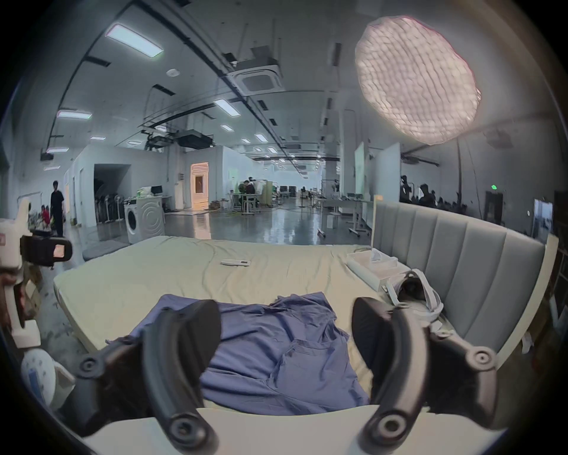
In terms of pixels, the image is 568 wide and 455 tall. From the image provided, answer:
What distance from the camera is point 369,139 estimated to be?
538.4 centimetres

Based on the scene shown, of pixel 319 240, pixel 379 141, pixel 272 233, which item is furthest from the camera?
pixel 379 141

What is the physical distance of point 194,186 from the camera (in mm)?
7096

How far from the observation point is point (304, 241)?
3.01m

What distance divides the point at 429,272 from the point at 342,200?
2900mm

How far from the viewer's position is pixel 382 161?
9.500ft

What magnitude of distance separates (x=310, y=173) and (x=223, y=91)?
15.488 ft

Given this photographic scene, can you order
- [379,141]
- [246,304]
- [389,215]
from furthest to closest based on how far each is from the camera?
[379,141] → [389,215] → [246,304]

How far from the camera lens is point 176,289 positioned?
0.58 m

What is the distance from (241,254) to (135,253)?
2.661 ft

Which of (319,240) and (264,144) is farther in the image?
(264,144)

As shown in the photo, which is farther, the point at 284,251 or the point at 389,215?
the point at 284,251

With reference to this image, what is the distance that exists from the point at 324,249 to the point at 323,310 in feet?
2.14

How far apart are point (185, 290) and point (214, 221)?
4.60 meters

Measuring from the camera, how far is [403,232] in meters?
0.72

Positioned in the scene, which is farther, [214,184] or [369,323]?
[214,184]

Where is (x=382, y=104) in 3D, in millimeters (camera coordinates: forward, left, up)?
(832, -686, 858)

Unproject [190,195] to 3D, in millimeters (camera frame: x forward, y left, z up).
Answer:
(7064, 4381, 1530)

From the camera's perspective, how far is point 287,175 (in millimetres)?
7129

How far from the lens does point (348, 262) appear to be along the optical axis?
84.0 cm

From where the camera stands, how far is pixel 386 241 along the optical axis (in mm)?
910

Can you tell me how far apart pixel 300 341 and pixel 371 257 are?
52.8 cm

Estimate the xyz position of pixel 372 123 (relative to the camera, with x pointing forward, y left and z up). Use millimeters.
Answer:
(5225, -3512, 4095)
